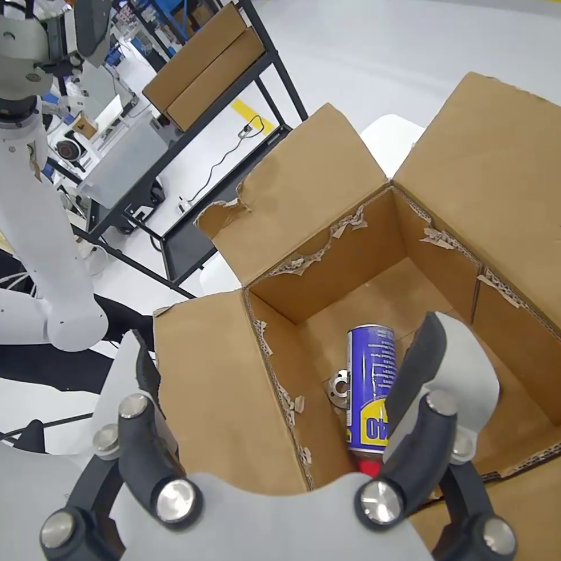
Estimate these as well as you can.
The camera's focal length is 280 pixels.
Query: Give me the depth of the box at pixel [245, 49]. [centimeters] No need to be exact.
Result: 65 cm
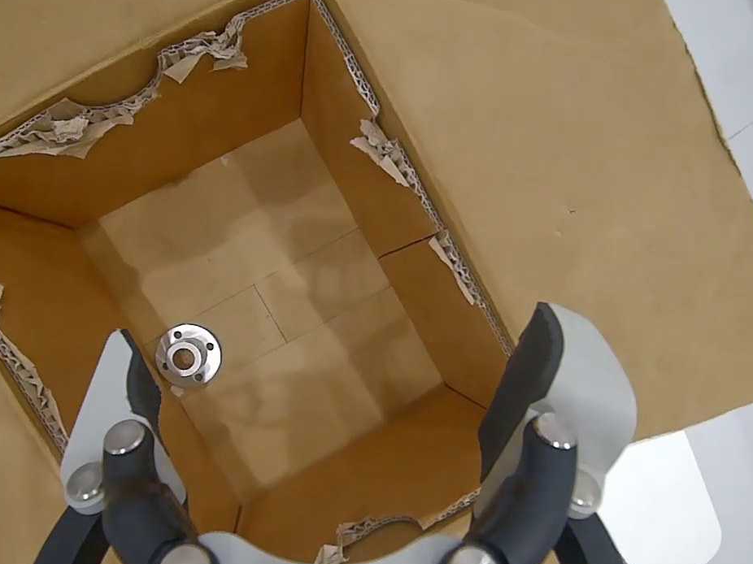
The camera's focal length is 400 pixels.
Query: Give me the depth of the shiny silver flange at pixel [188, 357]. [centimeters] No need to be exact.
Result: 35 cm
